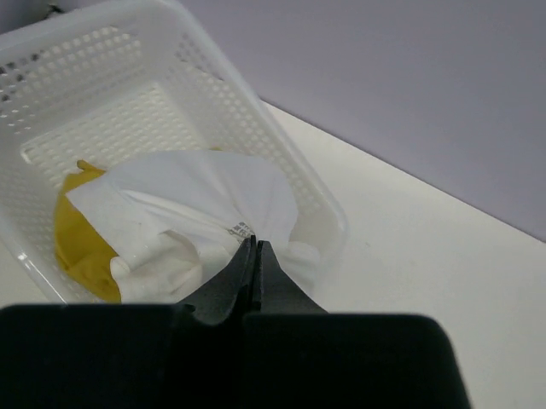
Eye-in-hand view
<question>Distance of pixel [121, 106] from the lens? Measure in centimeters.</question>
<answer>41.3</answer>
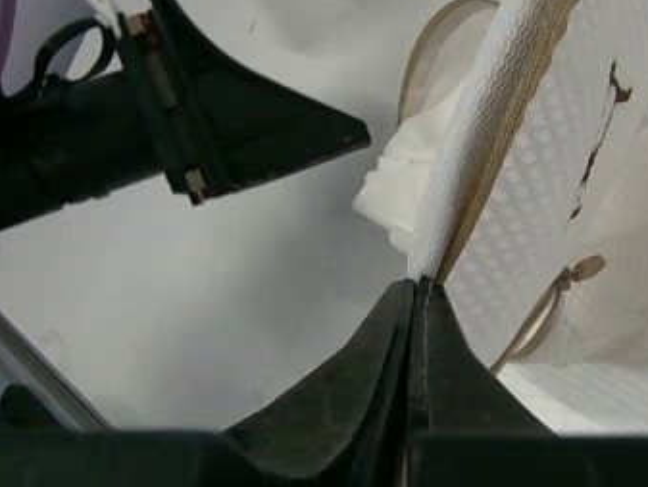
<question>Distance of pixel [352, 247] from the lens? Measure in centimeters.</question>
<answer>47.9</answer>
